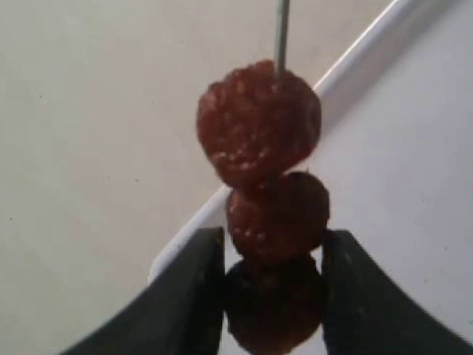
In this photo, the way the white tray located at (459, 96) must go, left or right, to reach the wrinkled reddish-brown date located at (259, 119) is left.
With the white tray located at (459, 96) as reference, camera depth of the wrinkled reddish-brown date: closer.
